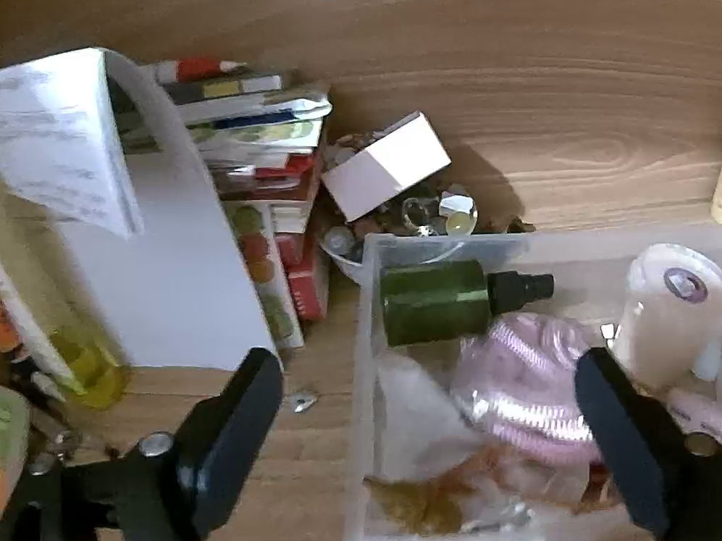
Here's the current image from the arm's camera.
Across, is the white box at x=389, y=163 bigger than 7 cm? Nope.
Along whichever side is longest, how long is the white box at x=389, y=163 in cm? Around 7.1 cm, longest side.
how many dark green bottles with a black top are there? there is one dark green bottle with a black top.
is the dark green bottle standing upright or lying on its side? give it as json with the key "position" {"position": "lying on its side"}
Judging from the image, how far is the green spray bottle at x=436, y=300 from the white box at x=389, y=163 in cm? Somewhere around 8.7 cm.
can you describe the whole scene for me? it's a cluttered wooden surface seen from above a gripper, with black fingers showing at the bottom. on the left there's a stack of books and papers beside a white panel, and behind it a bowl of small bits with a pale box on top. on the right a clear plastic bin holds a bottle, a shiny pink item and other odds and ends.
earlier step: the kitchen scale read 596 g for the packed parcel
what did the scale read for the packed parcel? 596 g
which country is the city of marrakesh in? morocco
